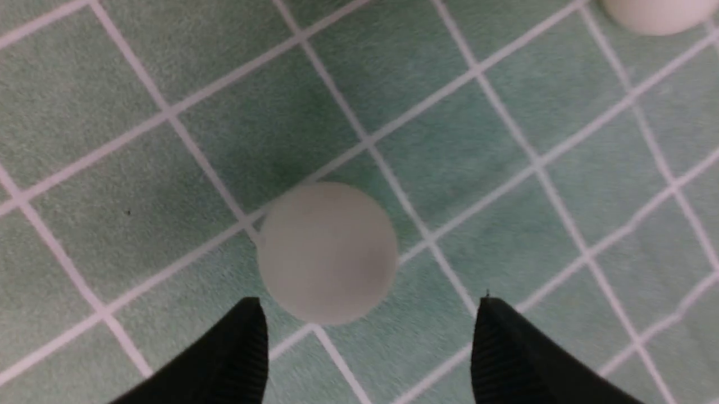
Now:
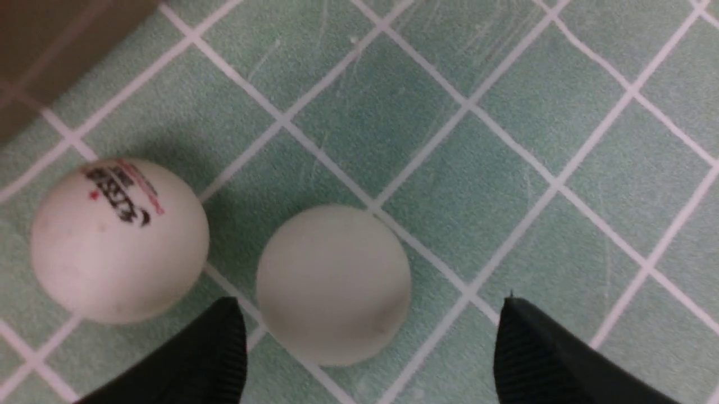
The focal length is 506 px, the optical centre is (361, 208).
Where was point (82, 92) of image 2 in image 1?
out of view
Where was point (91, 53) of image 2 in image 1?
out of view
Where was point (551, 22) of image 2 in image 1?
out of view
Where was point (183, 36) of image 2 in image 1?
out of view
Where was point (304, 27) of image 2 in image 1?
out of view
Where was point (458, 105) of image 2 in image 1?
out of view
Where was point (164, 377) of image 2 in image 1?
on the gripper
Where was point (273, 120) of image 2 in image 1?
out of view
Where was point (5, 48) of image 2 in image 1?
out of view
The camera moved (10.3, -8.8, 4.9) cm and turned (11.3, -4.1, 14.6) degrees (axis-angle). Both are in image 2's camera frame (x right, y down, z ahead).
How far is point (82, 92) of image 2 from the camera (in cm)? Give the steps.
Match in image 1: out of view, so can't triangulate
Estimated depth ≈ 15.3 cm
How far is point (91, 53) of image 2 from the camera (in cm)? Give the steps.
Match in image 1: out of view, so can't triangulate
Estimated depth ≈ 15.5 cm
